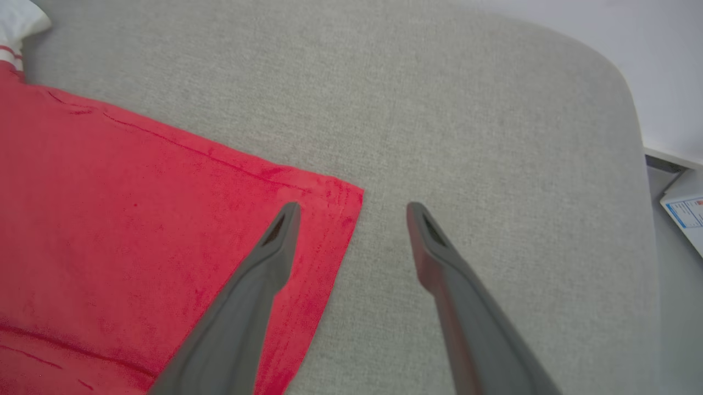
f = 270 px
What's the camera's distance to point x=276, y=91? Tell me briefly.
It's about 20.8 centimetres away.
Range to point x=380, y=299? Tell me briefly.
I'd say 17.4 centimetres.
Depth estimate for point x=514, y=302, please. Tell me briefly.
Approximately 18.2 centimetres.
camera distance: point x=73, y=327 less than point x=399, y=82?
yes
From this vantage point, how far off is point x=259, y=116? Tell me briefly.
Maybe 20.0 centimetres.
